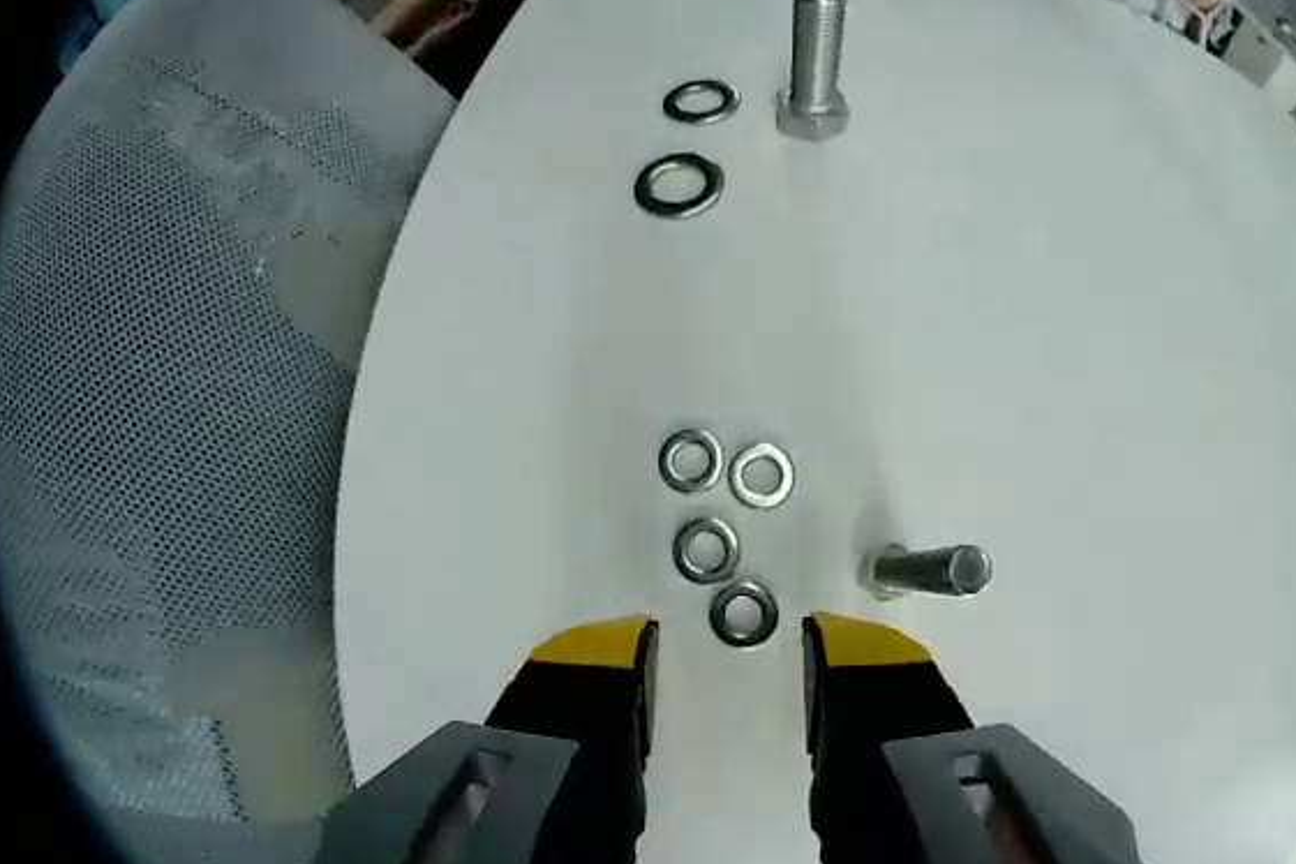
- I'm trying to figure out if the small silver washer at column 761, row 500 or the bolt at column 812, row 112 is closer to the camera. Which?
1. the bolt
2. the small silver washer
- 2
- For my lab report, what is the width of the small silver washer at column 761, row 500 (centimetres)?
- 1.8 centimetres.
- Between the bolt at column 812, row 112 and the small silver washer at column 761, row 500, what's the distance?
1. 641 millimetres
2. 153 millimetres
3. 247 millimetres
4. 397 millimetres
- 2
